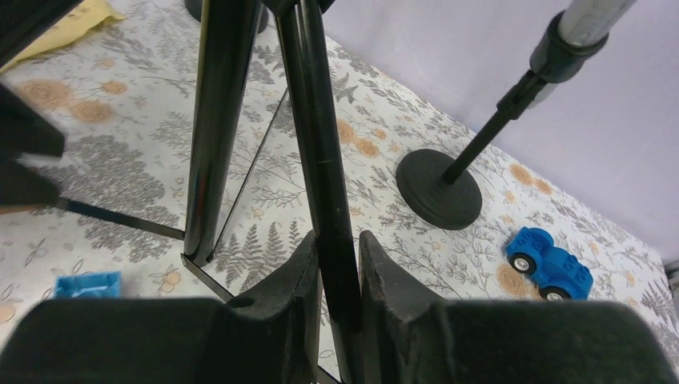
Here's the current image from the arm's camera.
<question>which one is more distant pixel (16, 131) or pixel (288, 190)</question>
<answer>Pixel (288, 190).</answer>
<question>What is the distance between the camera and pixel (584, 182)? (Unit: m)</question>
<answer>Around 0.524 metres.</answer>
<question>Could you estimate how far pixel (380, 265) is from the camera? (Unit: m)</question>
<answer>Around 0.101 metres.</answer>
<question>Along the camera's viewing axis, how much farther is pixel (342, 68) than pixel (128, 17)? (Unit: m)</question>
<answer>Around 0.104 metres.</answer>
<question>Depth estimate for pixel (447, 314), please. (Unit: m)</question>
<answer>Around 0.033 metres.</answer>
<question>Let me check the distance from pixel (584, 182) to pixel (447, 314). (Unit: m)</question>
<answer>Around 0.610 metres.</answer>
